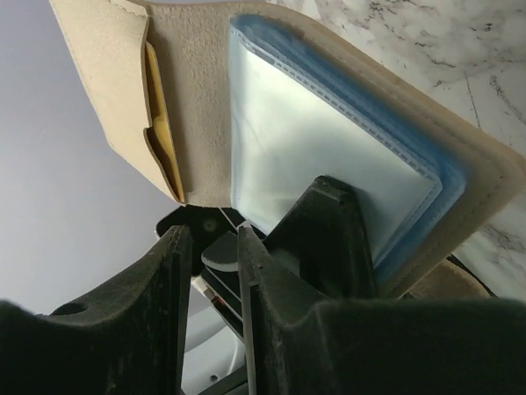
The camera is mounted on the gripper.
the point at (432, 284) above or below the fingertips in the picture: below
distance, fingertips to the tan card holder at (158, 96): 6 centimetres
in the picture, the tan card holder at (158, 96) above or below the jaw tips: above
